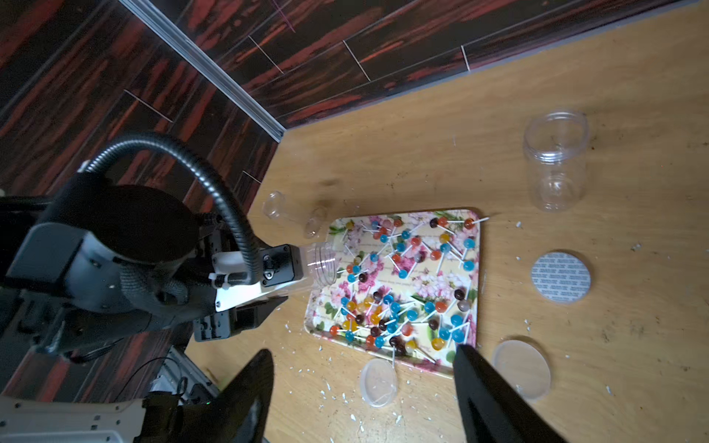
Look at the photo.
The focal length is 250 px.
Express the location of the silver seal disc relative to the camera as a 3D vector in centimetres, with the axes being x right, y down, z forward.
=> 22.8, 6.0, 27.9
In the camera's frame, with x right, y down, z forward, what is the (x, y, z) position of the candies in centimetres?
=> 4.6, 11.5, 38.3
